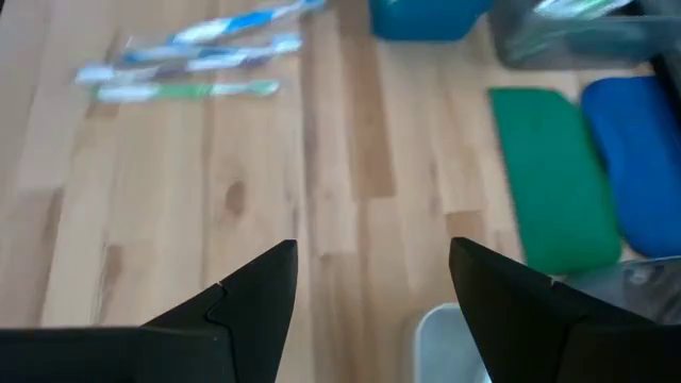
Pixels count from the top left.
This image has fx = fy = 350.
gripper aim correction toward the toothbrush at x=135, y=92 ... 22.5 centimeters to the left / 2.8 centimeters up
fingertips to the toothbrush at x=135, y=92 along approach axis ... 26.2 centimeters
